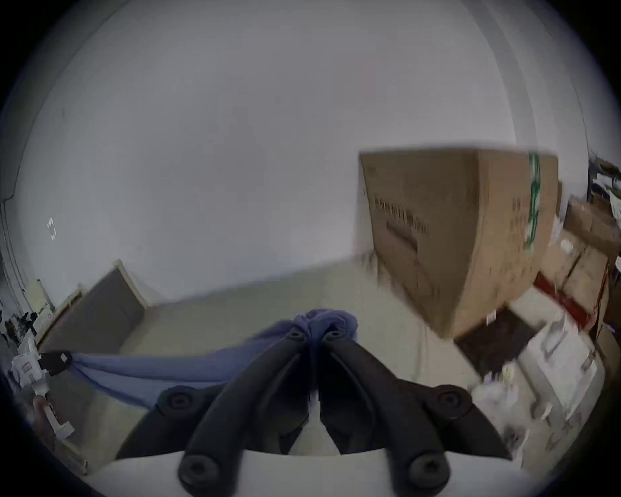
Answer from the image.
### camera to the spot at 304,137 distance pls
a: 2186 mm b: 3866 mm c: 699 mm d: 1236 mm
c

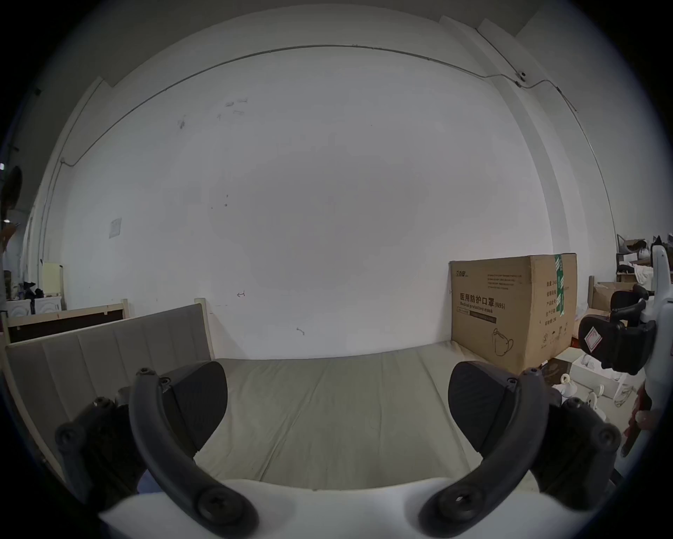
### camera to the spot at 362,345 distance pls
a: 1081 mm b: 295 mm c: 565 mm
a

